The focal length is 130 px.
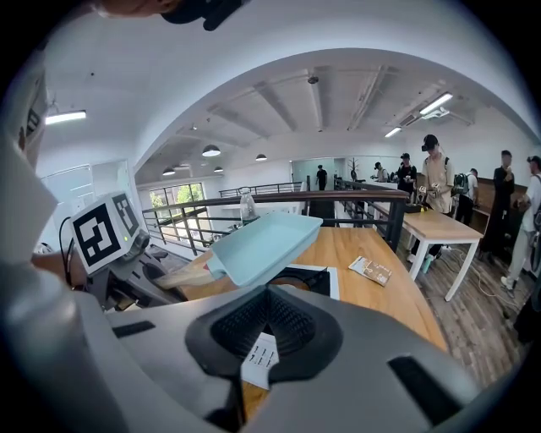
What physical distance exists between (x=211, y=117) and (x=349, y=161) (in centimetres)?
560.6

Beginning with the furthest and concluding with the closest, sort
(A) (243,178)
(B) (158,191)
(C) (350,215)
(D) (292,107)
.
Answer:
(A) (243,178), (B) (158,191), (D) (292,107), (C) (350,215)

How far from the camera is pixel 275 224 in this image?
34.6 centimetres

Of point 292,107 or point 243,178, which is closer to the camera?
point 292,107

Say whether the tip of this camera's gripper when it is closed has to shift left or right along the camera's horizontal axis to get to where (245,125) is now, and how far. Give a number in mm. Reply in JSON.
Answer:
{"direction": "left", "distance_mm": 847}

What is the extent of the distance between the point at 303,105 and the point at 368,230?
176.03 inches

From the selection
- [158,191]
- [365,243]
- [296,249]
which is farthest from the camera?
[158,191]

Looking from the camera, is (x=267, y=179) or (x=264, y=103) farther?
(x=267, y=179)

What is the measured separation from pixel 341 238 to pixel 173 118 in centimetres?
221.9

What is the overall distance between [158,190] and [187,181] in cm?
133.5

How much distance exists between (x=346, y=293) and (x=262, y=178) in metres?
6.40

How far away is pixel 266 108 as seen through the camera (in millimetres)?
3183

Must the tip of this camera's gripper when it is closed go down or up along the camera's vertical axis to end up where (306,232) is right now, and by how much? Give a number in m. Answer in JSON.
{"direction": "up", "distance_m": 0.028}

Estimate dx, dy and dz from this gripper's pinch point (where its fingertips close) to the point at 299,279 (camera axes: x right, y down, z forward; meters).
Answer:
(0.093, 0.114, 0.231)

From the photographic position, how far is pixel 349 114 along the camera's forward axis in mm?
3339

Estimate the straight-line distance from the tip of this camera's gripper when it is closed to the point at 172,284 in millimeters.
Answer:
158

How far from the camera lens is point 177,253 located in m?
2.05

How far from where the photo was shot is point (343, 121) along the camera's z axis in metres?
3.87

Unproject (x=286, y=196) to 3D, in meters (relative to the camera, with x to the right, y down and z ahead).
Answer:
(0.140, -0.194, 1.005)

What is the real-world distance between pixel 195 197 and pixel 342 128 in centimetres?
758.9

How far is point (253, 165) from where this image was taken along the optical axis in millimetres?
6060

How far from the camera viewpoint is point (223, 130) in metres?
3.90

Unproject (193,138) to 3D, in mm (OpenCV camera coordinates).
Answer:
(-2673, -2922, 3647)

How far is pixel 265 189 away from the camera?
641.4cm

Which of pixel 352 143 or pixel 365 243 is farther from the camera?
pixel 352 143

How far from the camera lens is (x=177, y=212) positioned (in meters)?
5.00

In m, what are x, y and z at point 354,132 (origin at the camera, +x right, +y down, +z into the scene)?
(3.688, -3.834, 4.245)
